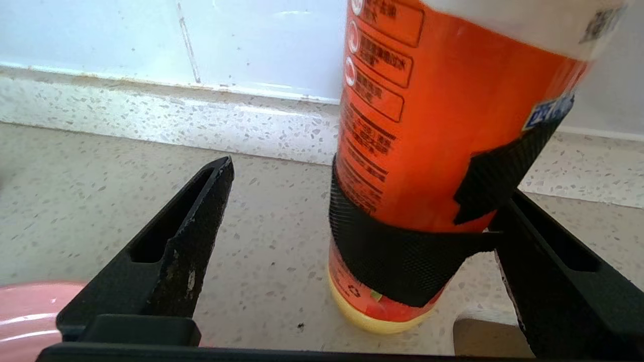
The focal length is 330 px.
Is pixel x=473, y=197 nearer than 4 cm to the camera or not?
no
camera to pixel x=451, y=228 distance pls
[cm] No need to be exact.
9 cm
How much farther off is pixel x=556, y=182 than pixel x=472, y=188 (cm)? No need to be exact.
14 cm
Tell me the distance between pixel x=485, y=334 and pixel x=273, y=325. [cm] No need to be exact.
10 cm
